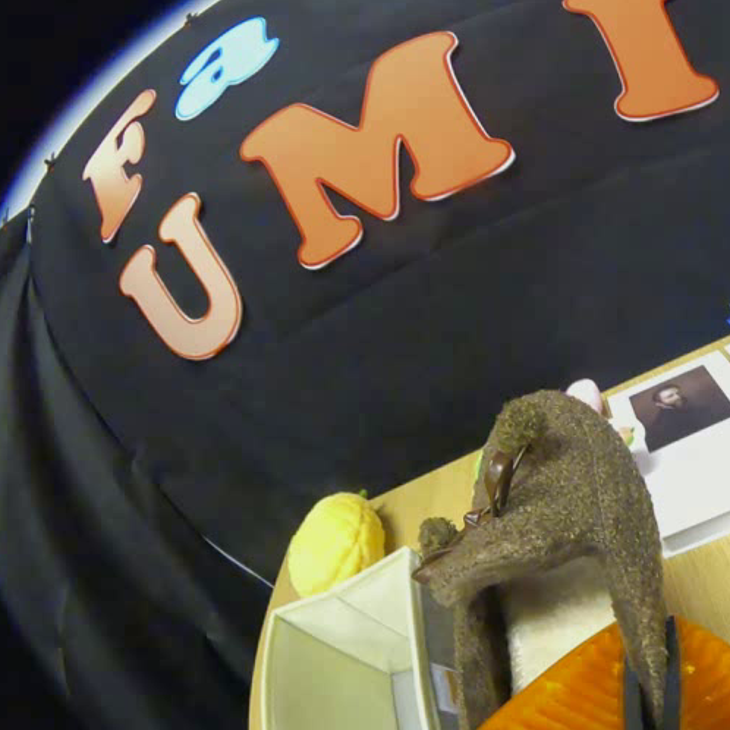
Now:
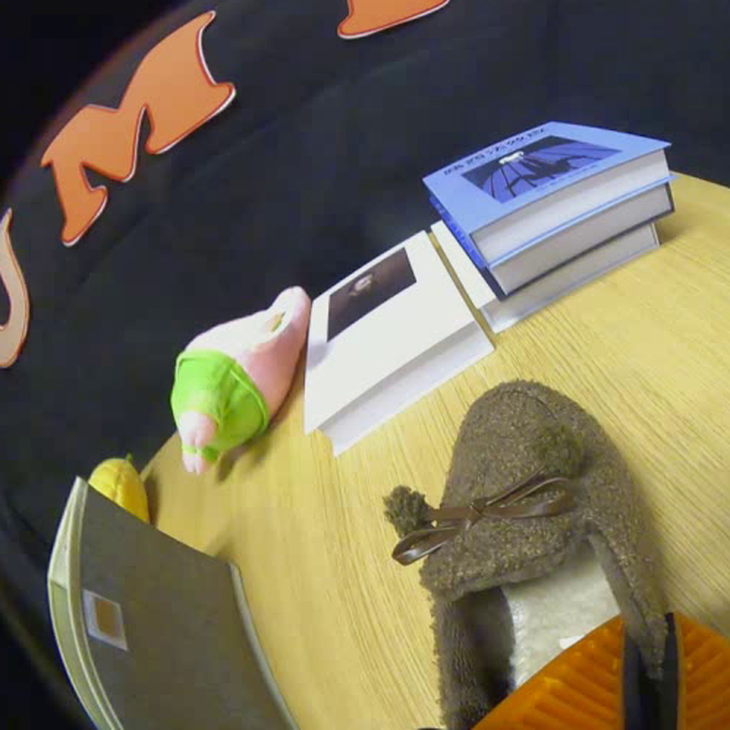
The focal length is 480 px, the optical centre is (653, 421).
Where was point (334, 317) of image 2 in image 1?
[649, 426]
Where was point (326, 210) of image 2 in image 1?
[607, 307]
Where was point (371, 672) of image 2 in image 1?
out of view
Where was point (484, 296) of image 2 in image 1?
out of view
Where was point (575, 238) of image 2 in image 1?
out of view
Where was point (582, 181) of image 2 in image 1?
out of view
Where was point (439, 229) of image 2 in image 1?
out of view
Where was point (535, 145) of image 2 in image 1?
out of view
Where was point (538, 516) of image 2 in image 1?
out of view
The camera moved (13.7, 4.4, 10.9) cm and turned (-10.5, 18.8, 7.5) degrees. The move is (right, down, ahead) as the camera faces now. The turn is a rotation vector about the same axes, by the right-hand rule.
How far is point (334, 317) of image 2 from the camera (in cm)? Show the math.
Same point in image 1: (649, 426)
Lens distortion: too large to triangulate
Estimated depth ≈ 40.2 cm
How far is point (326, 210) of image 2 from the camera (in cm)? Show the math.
Same point in image 1: (607, 307)
Lens distortion: too large to triangulate
Estimated depth ≈ 49.7 cm
